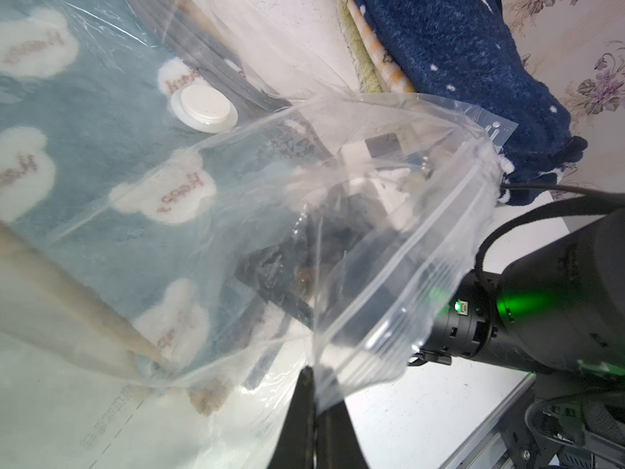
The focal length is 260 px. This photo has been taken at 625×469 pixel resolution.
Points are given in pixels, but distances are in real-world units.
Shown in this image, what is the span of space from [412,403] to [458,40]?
0.408 meters

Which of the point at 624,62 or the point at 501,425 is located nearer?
the point at 501,425

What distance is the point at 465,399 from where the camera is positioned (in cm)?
31.8

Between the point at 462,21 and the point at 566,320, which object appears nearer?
the point at 566,320

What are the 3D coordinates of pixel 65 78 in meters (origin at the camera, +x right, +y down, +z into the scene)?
(-0.198, -0.117, 0.215)

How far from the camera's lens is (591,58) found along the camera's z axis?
1.463ft

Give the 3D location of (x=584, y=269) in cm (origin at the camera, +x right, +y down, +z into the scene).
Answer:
(11.8, 1.4, 11.0)

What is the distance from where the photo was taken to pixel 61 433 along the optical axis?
194 millimetres

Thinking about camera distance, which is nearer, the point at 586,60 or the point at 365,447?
the point at 365,447

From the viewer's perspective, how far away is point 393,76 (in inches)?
13.27

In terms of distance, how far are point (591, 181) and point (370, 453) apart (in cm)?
61.5

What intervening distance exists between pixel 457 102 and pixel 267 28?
9.95 inches

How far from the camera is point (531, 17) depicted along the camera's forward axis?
19.69 inches

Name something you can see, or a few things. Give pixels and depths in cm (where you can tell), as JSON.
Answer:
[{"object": "vacuum bag", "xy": [394, 264]}, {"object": "round white valve", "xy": [204, 105], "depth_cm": 24.3}]

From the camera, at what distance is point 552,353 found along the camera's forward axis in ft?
0.428

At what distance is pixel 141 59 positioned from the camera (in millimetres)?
243

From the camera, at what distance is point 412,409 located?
0.957ft

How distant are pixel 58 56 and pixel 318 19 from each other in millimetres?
316
